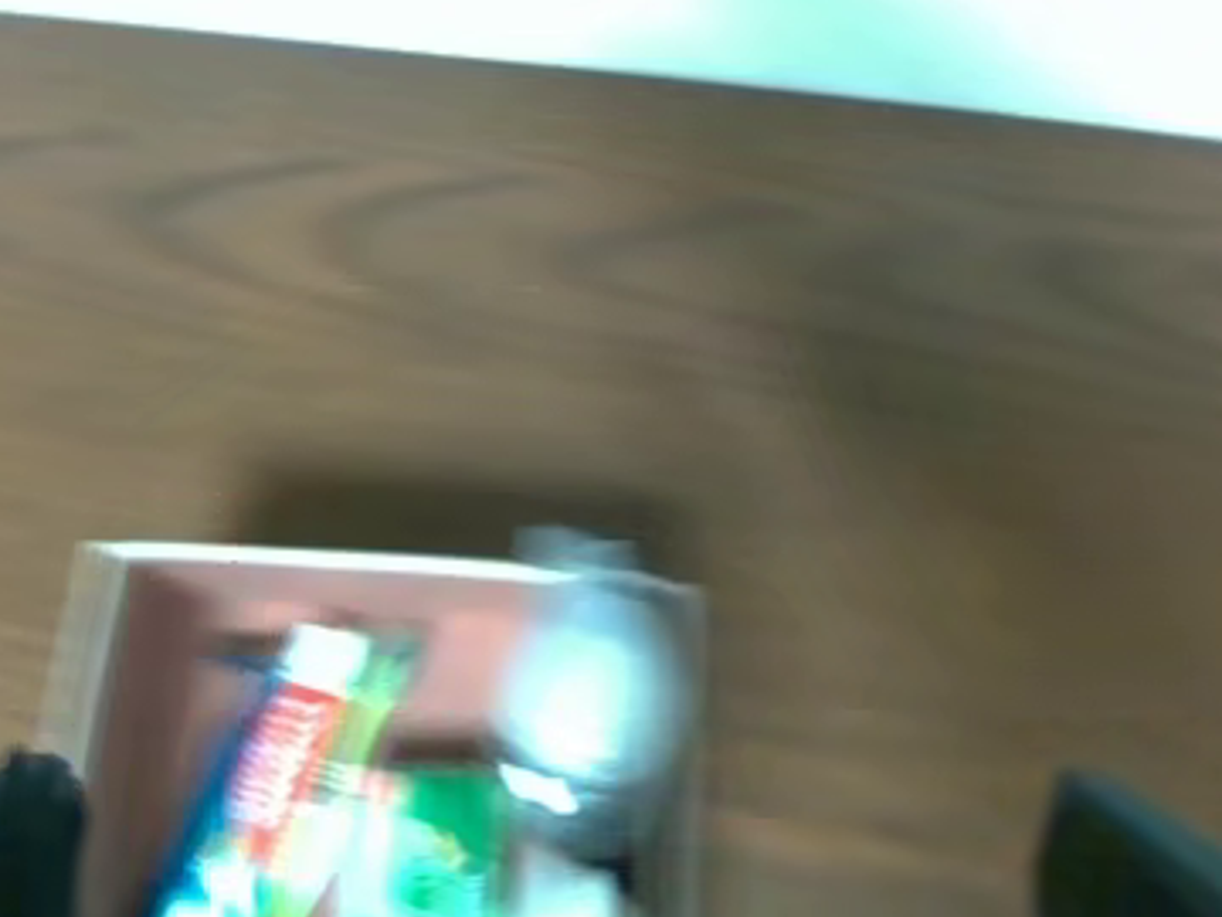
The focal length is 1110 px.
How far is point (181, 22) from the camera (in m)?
0.532
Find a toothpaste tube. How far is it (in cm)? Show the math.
Pixel: (259, 793)
Opposite edges: (201, 792), (289, 827)
Span in pixels = sqrt((289 - 201)**2 + (827 - 792)**2) = 95 px
Real span ~ 3.6 cm
Distance = focal length * real span / span in pixels = 1110 * 3.6 / 95 = 42.1 cm
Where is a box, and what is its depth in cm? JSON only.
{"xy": [144, 694], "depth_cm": 42.1}
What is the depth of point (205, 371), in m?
0.485
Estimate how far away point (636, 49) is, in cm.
51.3
